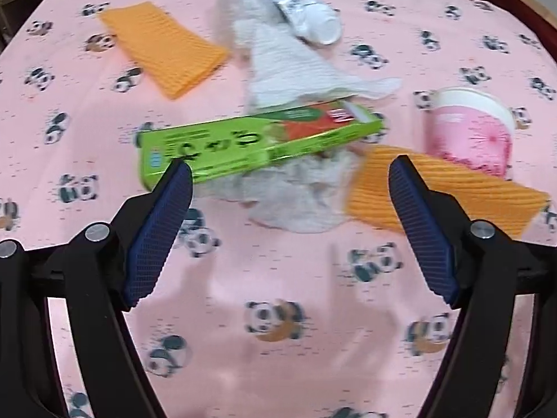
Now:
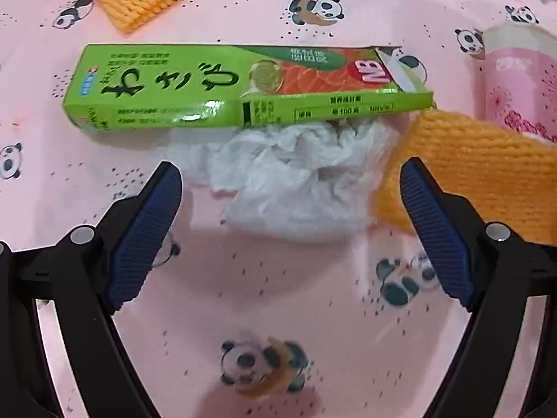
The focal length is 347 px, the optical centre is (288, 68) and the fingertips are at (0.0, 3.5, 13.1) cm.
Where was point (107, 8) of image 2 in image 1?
[157, 79]
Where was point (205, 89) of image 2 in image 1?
[240, 147]
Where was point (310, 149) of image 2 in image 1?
[303, 172]
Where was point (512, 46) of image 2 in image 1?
[450, 105]
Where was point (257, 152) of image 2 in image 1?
[270, 176]
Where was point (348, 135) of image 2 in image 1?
[327, 162]
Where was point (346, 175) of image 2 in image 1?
[328, 189]
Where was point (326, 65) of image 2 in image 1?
[311, 117]
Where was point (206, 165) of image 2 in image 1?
[238, 186]
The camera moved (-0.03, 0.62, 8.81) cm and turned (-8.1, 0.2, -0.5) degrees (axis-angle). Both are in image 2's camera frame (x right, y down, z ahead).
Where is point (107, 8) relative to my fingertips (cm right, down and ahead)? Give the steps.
Match in image 1: (157, 79)
Lens distortion: too large to triangulate
Depth ≈ 19.3 cm
Right of the camera ≈ -11.2 cm
Down from the camera ≈ -3.7 cm
Offset = (right, down, depth) - fingertips = (-11.2, -3.7, 19.3) - (0.0, 3.5, 13.1) = (-11.2, -7.2, 6.2) cm
Is that point where the fingertips would close? no
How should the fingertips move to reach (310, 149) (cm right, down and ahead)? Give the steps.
Match in image 1: (303, 172)
Lens distortion: too large to triangulate
Depth ≈ 14.1 cm
Right of the camera = (x - centre x) × depth / focal length = (310 - 288) × 14.1 / 347 = 0.9 cm
Down from the camera = (y - centre y) × depth / focal length = (149 - 68) × 14.1 / 347 = 3.3 cm
Offset = (right, down, depth) - fingertips = (0.9, 3.3, 14.1) - (0.0, 3.5, 13.1) = (0.9, -0.2, 1.0) cm
Is that point where the fingertips would close? maybe
